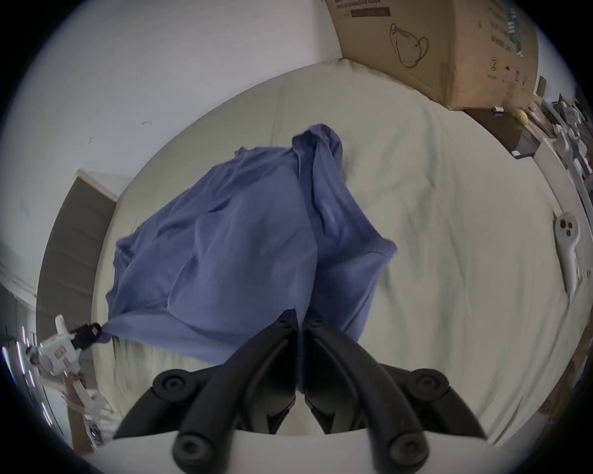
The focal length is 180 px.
Let me know whether the spot at (367,179) is farther from the camera than 30 cm. Yes or no?
No.
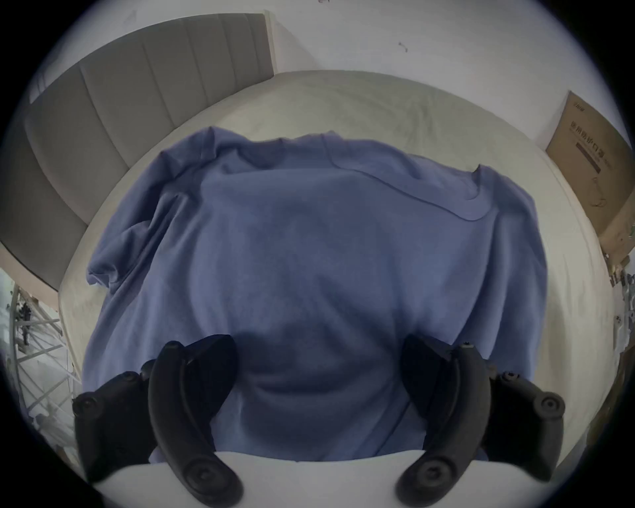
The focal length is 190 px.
Let me know whether the spot at (301,133) is farther from the camera than 30 cm. Yes or no?
No.
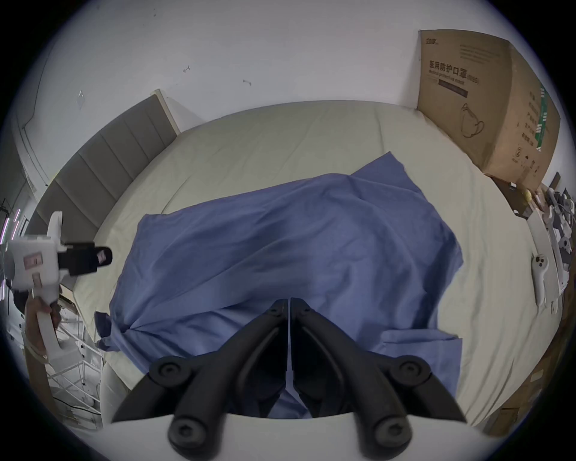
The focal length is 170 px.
Let me know whether the spot at (380,239) is farther from the camera than 40 cm. Yes or no?
No.
